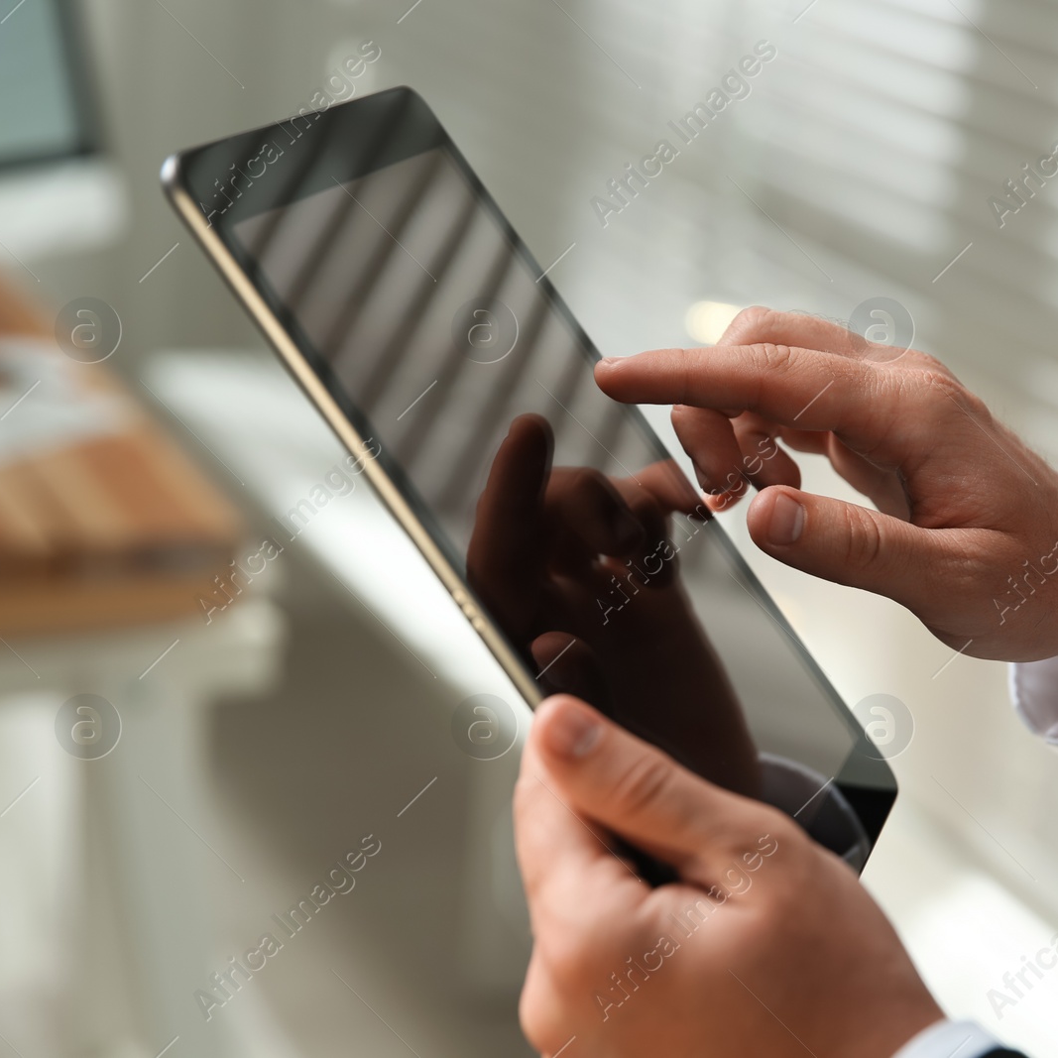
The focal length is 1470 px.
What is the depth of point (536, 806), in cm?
29.3
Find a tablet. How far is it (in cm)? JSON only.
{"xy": [517, 449], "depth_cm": 33.4}
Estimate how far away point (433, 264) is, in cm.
34.9
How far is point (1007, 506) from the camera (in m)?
0.36
